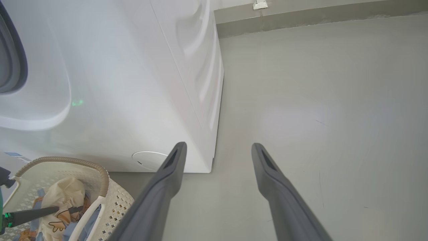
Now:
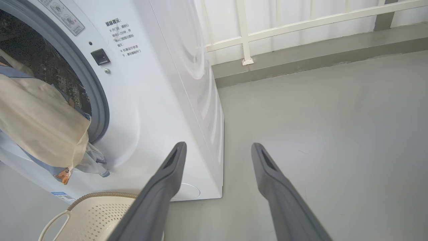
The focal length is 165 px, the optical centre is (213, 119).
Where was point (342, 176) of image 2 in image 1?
[373, 158]
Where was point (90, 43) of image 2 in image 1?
out of view
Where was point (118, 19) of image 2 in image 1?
out of view
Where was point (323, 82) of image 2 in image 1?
[354, 38]
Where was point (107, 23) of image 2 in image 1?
out of view
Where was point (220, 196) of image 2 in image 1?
[208, 171]
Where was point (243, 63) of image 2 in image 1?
[254, 6]
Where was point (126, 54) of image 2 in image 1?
out of view
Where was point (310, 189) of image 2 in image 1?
[329, 172]
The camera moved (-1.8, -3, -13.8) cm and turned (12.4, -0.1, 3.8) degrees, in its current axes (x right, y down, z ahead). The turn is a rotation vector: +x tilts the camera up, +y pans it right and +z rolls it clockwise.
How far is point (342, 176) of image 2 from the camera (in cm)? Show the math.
Same point in image 1: (373, 158)
Lens distortion: too large to triangulate
Estimated depth: about 43.5 cm
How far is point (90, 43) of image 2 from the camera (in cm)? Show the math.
Same point in image 1: out of view, so can't triangulate
Estimated depth: about 23.7 cm
